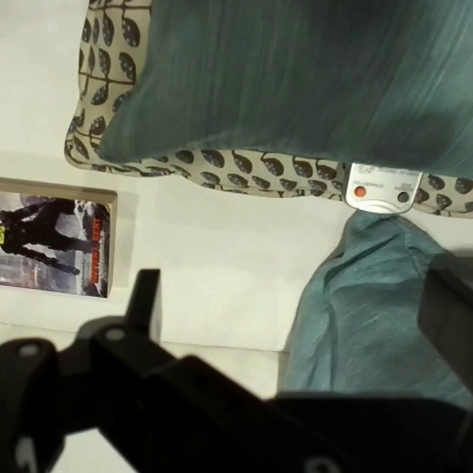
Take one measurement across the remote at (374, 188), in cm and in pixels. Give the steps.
Real size ≈ 4.5 cm
Edges: (347, 185), (415, 194)
Size in the image = √((415 - 347)² + (194 - 185)²) = 69 px
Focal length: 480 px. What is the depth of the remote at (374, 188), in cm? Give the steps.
Depth = focal length × real size / size in the image = 480 × 4.5 / 69 = 31.3 cm
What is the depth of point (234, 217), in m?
0.487
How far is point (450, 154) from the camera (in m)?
0.223
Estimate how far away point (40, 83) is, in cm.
44.5
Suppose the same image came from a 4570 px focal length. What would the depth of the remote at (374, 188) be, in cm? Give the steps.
Depth = focal length × real size / size in the image = 4570 × 4.5 / 69 = 298.0 cm
